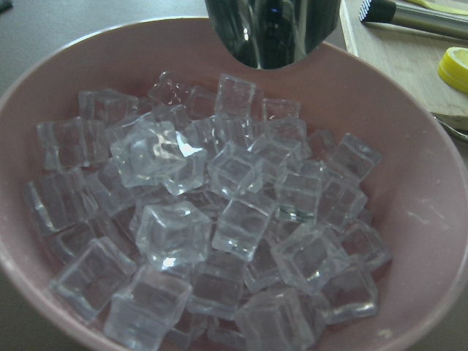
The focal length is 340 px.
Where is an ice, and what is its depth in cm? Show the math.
Location: (86, 283)
Opposite edges: (69, 303), (119, 250)
Span in the image = √((119 − 69)² + (303 − 250)²) = 73 px
Real span ≈ 2.9 cm
Depth = focal length × real span ÷ span in the image = 340 × 2.9 ÷ 73 = 13.5 cm
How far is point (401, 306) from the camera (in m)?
0.15
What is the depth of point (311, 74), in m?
0.24
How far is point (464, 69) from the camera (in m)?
0.35
